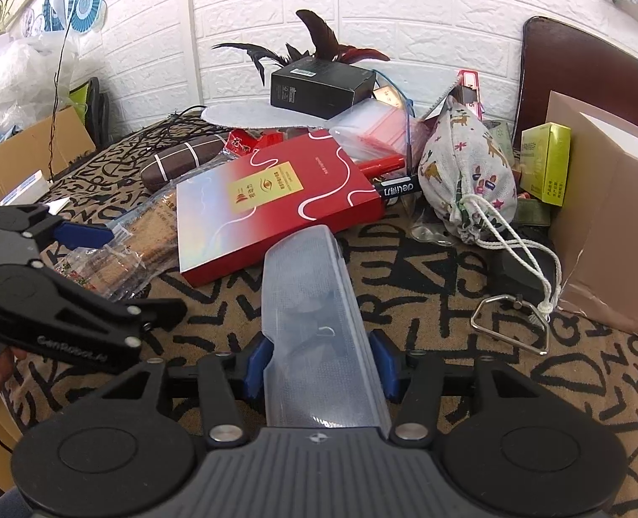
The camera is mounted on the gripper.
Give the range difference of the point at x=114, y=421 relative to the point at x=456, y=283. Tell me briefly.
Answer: My estimate is -12.6 cm.
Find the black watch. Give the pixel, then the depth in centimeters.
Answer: This image doesn't seem to have a black watch in it.
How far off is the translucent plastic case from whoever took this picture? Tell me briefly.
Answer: 12.1 cm, roughly.
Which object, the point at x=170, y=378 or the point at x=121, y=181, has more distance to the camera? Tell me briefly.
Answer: The point at x=121, y=181, it's more distant.
